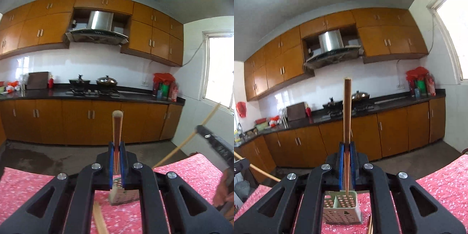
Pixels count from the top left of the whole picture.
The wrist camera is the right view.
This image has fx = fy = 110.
Input: the depth at the surface at [354, 98]?
Output: approximately 151 cm
Input: Taking the holder @ [343, 210] as the closer one, how much farther is the surface at [431, 99]?
Output: approximately 105 cm
Input: How far is the surface at [351, 31] from me, looking through this camera?
Output: approximately 148 cm
Input: From where this photo was taken, how far away is the surface at [334, 27]?
Output: approximately 128 cm
Input: Distance from the surface at [334, 27] to the holder @ [343, 210]?
Output: approximately 195 cm
